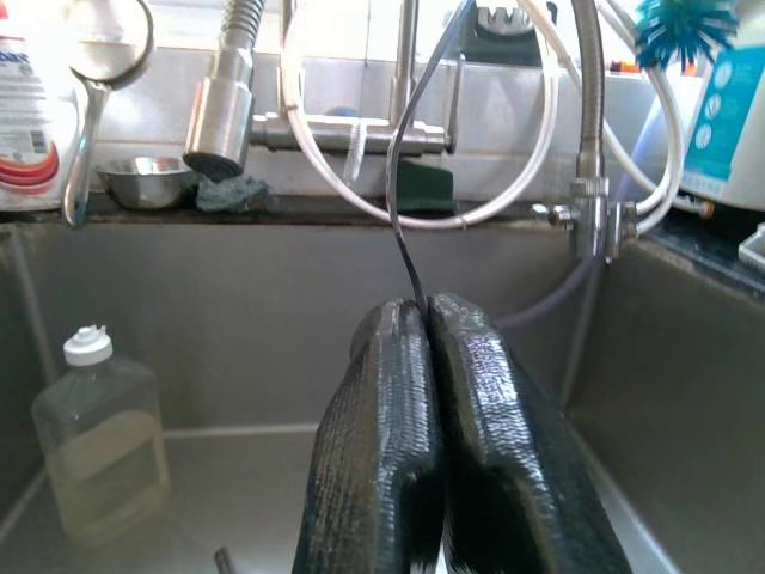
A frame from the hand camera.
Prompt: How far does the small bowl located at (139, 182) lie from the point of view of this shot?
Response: Approximately 37.0cm.

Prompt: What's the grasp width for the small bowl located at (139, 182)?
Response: Approximately 7.1cm.

